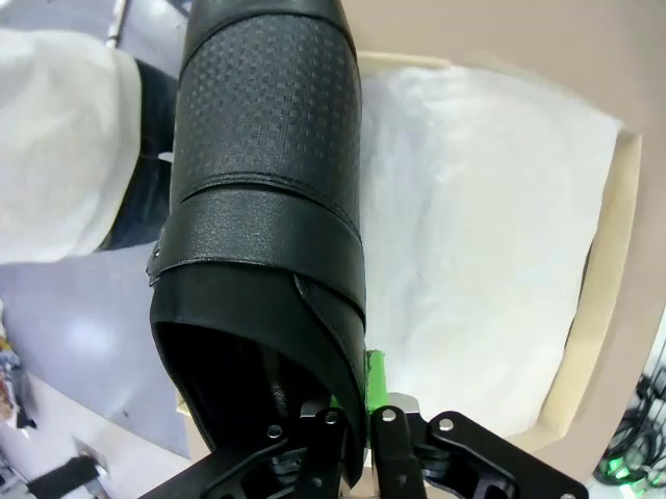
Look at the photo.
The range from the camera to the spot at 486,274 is 270 mm.
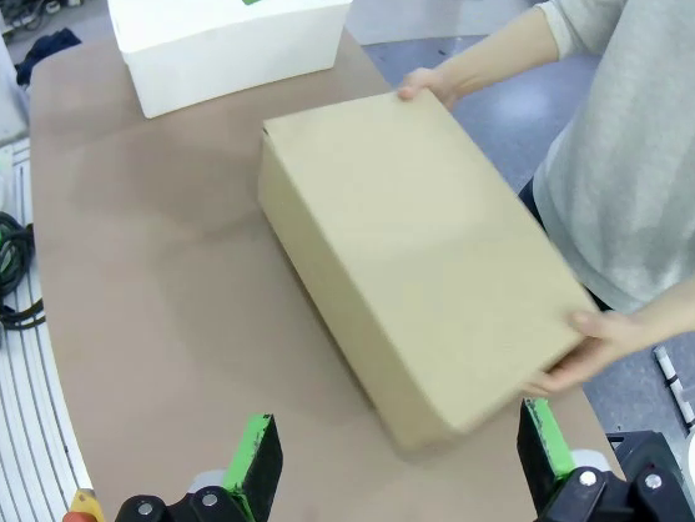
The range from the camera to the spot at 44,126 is 608 mm.
